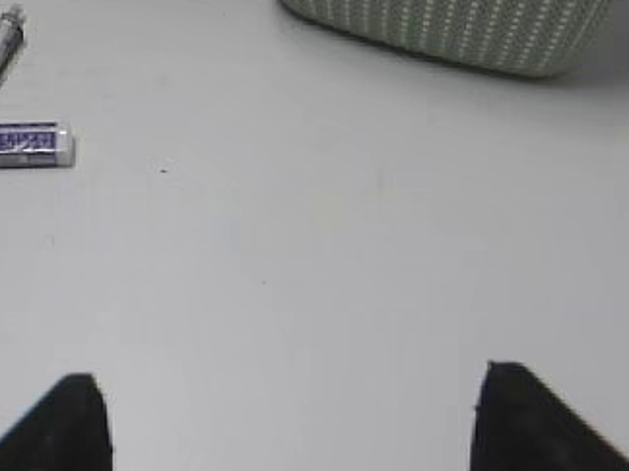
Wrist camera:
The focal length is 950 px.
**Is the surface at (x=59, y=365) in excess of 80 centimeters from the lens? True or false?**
False.

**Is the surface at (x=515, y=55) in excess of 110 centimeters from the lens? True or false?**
False.

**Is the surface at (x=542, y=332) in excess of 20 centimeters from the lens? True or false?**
True.

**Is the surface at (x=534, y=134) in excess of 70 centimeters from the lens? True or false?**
False.

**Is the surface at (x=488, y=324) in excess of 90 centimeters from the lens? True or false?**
False.

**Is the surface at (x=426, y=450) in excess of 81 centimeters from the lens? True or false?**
False.

